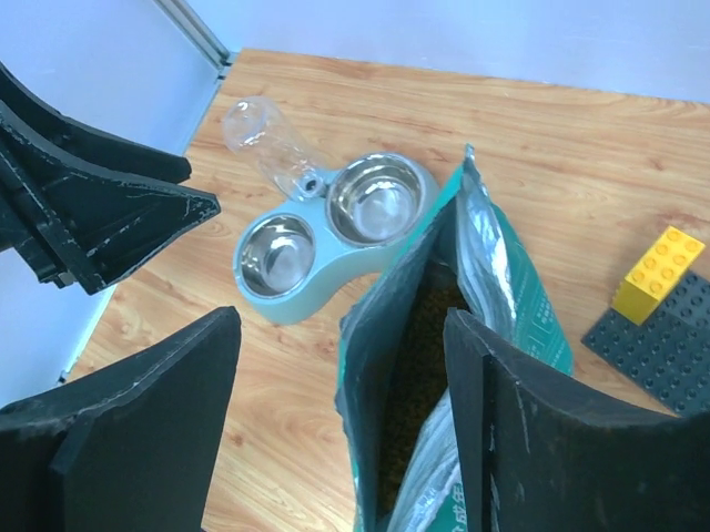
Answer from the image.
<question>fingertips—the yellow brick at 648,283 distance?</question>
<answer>The yellow brick at 648,283 lies roughly 0.370 metres from the fingertips.</answer>
